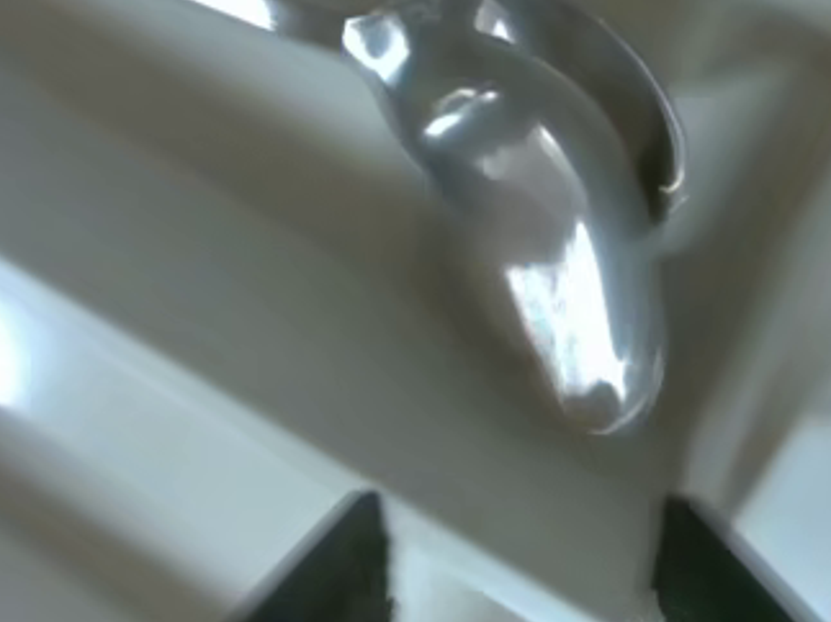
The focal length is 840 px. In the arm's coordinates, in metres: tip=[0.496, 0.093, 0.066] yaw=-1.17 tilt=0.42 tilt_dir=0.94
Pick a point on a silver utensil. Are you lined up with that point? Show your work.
Silver utensil: pixel (492, 62)
Going straight down, the gripper lands at: (586, 409)
Error right in the image: about -0.018 m
Error up in the image: about 0.061 m
Image right, in the arm's axes = (cos(yaw), sin(yaw)) = (cos(-1.17), sin(-1.17)) = (0.390, -0.921)
Image up, in the arm's axes = (-sin(yaw), cos(yaw)) = (0.921, 0.390)
Move = error right * image right + error up * image up = -0.018 * (0.390, -0.921) + 0.061 * (0.921, 0.390) = (0.049, 0.040) m
Target = tip + move = (0.496, 0.093) + (0.049, 0.040) = (0.545, 0.133) m
Length of the move = sqrt(0.049^2 + 0.040^2) = 0.063 m
Lined up (within 0.02 m)? 0.063 >= 0.02, so no
